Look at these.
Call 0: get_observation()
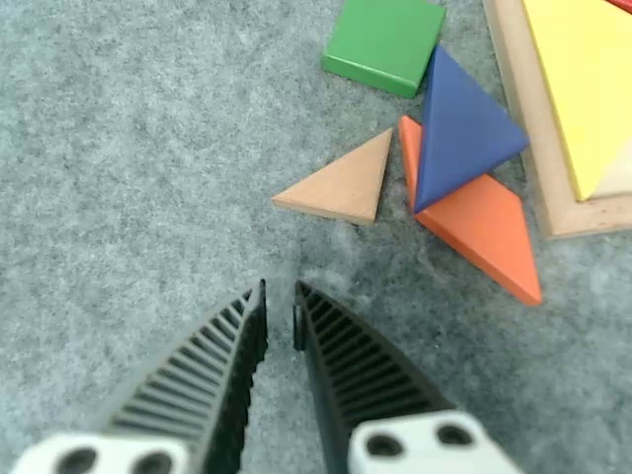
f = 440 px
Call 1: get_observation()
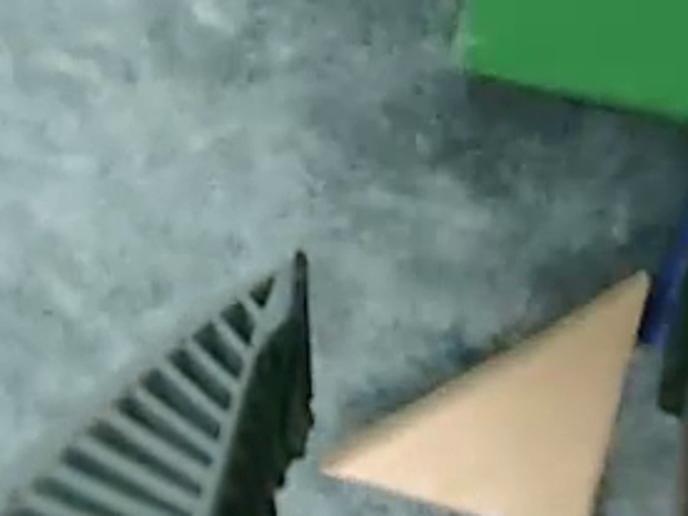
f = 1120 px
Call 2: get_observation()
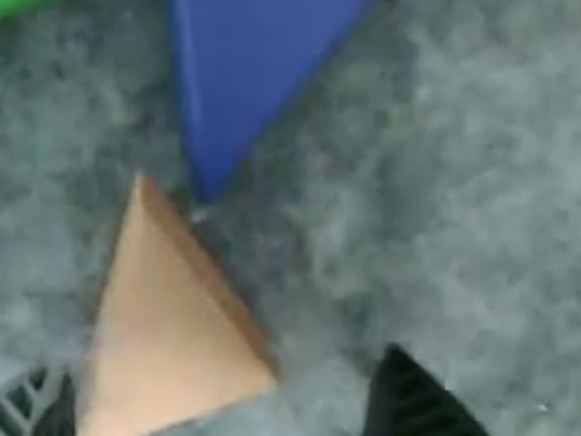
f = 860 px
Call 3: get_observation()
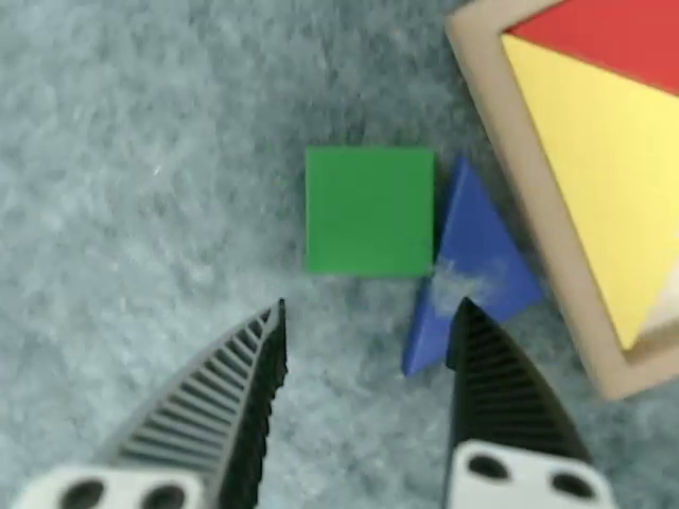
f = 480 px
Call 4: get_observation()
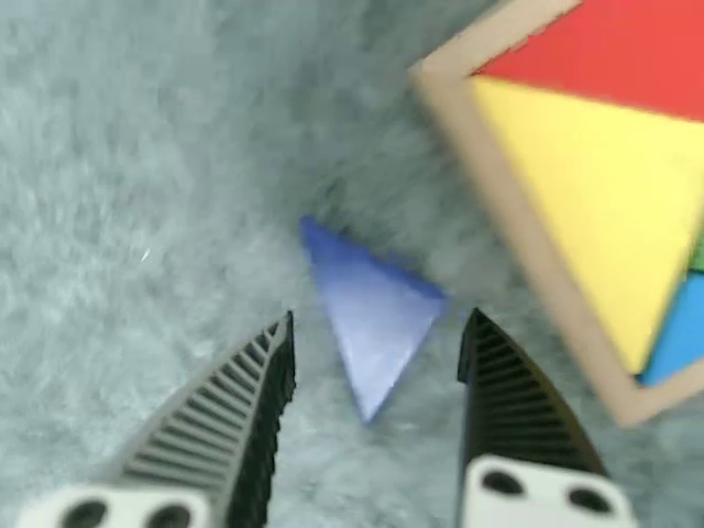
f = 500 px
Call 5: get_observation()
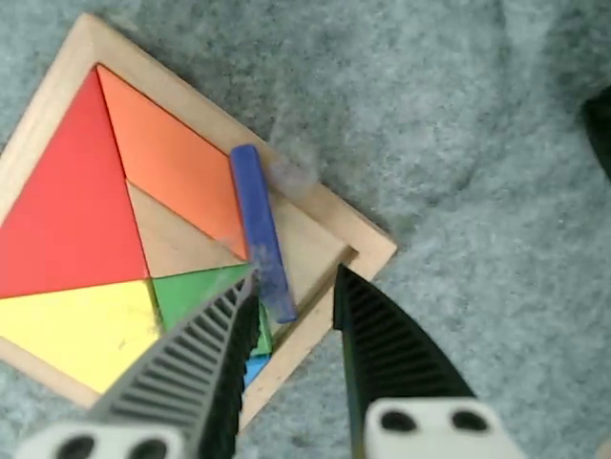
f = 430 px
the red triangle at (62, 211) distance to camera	14.1 centimetres
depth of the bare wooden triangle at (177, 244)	14.6 centimetres
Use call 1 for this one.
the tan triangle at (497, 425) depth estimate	14.0 centimetres
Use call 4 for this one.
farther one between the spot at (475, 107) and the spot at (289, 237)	the spot at (289, 237)
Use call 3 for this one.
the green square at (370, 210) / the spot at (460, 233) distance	2.6 centimetres
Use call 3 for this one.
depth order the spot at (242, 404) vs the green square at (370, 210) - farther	the green square at (370, 210)
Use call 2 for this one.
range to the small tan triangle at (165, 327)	10.7 centimetres
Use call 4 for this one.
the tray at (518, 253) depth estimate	13.5 centimetres
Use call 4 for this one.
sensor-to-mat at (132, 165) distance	14.3 centimetres
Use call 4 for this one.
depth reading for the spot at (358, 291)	14.4 centimetres
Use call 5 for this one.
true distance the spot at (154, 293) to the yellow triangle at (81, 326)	2.9 centimetres
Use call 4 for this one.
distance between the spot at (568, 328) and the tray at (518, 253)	2.7 centimetres
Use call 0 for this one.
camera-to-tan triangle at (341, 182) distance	14.8 centimetres
